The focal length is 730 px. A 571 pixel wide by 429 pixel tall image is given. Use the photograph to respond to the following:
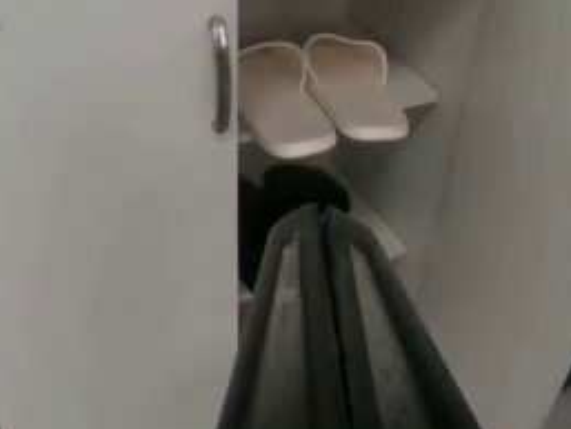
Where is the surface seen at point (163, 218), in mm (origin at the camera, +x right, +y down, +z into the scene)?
(-97, 4, 577)

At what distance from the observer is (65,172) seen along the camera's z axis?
1.670ft

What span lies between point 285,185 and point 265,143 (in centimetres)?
29.6

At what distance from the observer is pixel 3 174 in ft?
1.592

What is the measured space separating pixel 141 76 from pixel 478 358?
0.497 m

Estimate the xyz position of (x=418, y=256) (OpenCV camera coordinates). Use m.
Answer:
(0.155, 0.050, 0.859)

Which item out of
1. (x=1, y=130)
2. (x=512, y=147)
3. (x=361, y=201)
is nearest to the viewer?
(x=1, y=130)

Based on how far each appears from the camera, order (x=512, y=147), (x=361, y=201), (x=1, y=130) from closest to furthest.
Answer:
1. (x=1, y=130)
2. (x=512, y=147)
3. (x=361, y=201)

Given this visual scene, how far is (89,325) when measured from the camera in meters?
0.607

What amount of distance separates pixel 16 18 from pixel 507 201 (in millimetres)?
456

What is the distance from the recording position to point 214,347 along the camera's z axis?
710 mm

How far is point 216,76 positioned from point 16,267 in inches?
8.05

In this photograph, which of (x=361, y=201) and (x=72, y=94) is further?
(x=361, y=201)

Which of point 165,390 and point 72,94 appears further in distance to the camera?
point 165,390

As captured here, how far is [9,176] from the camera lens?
0.488 meters

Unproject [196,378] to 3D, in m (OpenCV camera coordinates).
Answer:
(-0.091, 0.167, 0.727)

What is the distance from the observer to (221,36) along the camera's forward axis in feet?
1.634

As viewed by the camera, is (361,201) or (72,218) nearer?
(72,218)

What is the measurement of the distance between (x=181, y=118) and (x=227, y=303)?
0.699 ft

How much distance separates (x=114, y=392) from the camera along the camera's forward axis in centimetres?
67.5

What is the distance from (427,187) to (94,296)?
0.388 meters

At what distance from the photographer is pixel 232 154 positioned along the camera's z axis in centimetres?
57.1

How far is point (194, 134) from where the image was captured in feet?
1.786
